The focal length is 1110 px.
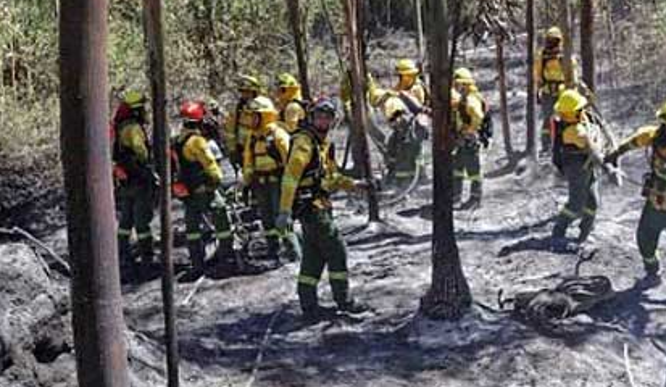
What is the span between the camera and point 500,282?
35.7 feet

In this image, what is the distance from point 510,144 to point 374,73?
8705 mm

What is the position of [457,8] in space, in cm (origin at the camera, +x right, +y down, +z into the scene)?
(102, -151, 902)

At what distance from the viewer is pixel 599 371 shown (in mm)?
8510

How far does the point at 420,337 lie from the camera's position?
9152 millimetres

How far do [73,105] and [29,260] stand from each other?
18.2ft

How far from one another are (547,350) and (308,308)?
226 cm

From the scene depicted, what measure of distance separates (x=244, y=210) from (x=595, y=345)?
576 cm

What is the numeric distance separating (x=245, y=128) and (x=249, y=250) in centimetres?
137

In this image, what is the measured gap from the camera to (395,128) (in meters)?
14.7

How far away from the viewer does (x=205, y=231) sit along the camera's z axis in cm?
1237

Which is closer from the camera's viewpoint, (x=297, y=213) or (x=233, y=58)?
(x=297, y=213)

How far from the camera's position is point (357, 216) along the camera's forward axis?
1393 centimetres

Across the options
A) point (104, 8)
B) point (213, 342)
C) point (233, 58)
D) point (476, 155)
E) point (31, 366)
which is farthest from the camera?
point (233, 58)

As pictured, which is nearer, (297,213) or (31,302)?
(31,302)

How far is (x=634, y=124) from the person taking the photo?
739 inches

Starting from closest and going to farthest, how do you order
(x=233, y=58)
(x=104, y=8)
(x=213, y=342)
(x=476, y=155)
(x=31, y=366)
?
(x=104, y=8) → (x=31, y=366) → (x=213, y=342) → (x=476, y=155) → (x=233, y=58)

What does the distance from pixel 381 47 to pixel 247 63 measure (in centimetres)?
821

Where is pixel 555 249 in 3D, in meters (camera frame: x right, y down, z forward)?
(2.37, 0.59, 11.73)

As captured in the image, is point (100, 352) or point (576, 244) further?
point (576, 244)

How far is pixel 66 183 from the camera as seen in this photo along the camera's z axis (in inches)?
132

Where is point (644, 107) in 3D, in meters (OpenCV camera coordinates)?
(5.56, -1.54, 19.50)

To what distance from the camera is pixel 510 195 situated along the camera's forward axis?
15009 mm
